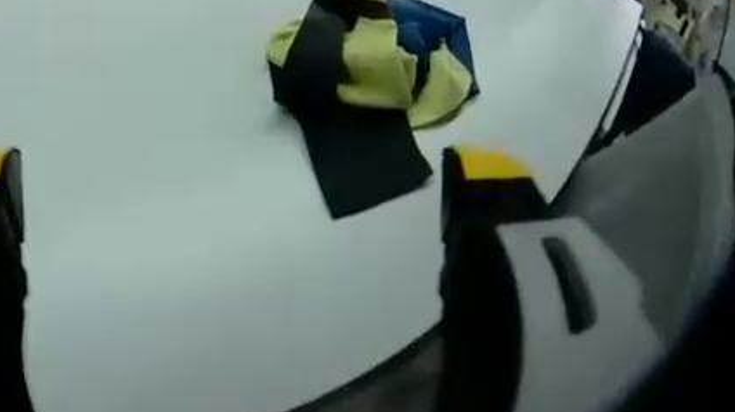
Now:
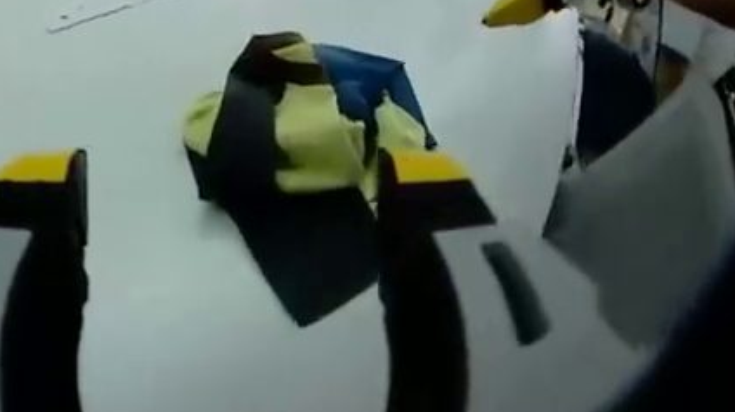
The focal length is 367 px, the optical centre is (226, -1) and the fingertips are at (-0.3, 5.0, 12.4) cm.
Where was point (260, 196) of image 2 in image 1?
[323, 106]
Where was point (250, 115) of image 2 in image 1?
[324, 38]
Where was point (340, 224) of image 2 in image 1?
[388, 137]
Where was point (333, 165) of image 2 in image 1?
[386, 87]
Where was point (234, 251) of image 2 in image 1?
[295, 147]
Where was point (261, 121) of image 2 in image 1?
[332, 43]
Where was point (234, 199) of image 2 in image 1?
[301, 105]
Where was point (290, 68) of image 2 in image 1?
[363, 3]
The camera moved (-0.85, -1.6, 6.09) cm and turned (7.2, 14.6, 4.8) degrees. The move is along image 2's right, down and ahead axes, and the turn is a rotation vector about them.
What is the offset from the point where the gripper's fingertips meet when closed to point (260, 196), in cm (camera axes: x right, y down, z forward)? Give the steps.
Match in image 1: (323, 106)
Lens distortion: too large to triangulate
Estimated depth: about 23.9 cm
Right of the camera: about 2.5 cm
Down from the camera: about 14.4 cm
Offset = (right, down, depth) - fingertips = (2.5, 14.4, 23.9) - (-0.3, 5.0, 12.4) = (2.8, 9.4, 11.5) cm
Would closing now pinch that exact spot? no
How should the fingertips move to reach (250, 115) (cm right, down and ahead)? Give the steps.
Match in image 1: (324, 38)
Lens distortion: too large to triangulate
Estimated depth: about 25.1 cm
Right of the camera: about 1.7 cm
Down from the camera: about 8.2 cm
Offset = (right, down, depth) - fingertips = (1.7, 8.2, 25.1) - (-0.3, 5.0, 12.4) = (2.0, 3.2, 12.7) cm
Would closing now pinch that exact spot? no
